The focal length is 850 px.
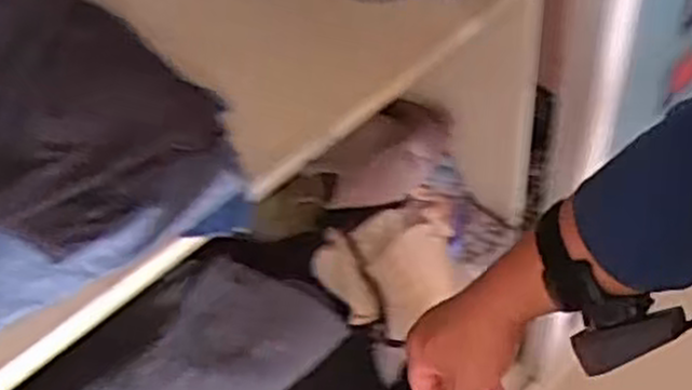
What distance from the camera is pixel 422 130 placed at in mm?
1093

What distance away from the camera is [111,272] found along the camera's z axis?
2.173 feet

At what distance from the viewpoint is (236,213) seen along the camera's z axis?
688 mm

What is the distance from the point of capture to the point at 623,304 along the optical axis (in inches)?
19.93

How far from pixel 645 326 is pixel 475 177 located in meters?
0.651

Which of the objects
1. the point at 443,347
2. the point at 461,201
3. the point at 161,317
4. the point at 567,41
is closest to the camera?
the point at 443,347

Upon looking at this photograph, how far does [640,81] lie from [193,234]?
0.504 meters

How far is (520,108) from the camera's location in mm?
968

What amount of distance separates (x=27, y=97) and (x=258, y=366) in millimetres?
439

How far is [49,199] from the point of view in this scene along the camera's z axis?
0.663 m

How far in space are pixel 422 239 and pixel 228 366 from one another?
29.1 centimetres

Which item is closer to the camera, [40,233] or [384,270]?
[40,233]

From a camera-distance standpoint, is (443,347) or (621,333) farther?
(443,347)

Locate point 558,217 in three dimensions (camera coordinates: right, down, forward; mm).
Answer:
(135, 15, 527)

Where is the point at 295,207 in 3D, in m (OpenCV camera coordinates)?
(-0.061, 0.016, 1.127)

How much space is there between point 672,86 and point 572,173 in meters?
0.158

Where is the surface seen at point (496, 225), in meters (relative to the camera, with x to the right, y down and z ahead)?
(0.210, 0.043, 1.174)

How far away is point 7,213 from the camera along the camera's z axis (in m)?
0.655

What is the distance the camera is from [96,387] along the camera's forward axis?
3.252 ft

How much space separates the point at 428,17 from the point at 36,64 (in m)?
0.332

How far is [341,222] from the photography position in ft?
3.687

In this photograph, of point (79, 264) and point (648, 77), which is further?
point (648, 77)

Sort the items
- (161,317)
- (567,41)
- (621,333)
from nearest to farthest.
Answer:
(621,333) → (567,41) → (161,317)
